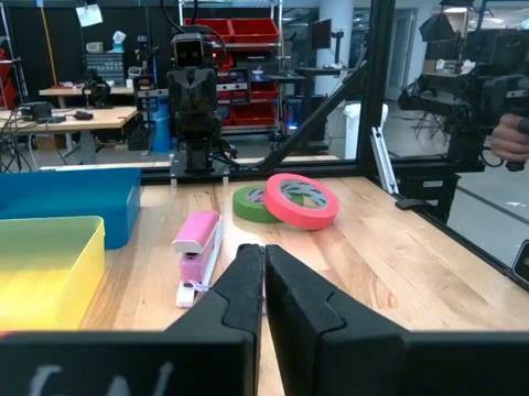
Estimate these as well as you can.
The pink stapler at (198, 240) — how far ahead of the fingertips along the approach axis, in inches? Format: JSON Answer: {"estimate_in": 8.3}
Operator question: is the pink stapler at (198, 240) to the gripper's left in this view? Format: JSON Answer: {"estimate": true}
